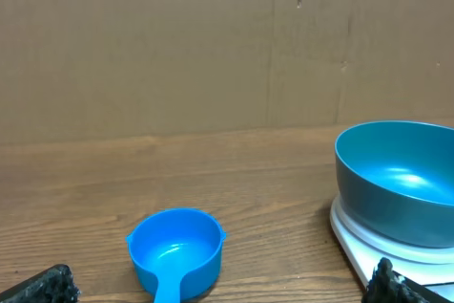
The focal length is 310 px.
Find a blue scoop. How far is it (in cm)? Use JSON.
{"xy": [175, 239], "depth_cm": 33.1}
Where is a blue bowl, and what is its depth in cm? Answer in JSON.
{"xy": [434, 185], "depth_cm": 35.5}
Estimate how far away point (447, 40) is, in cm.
59.2
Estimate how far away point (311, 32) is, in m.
0.559
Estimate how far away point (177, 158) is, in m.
0.530
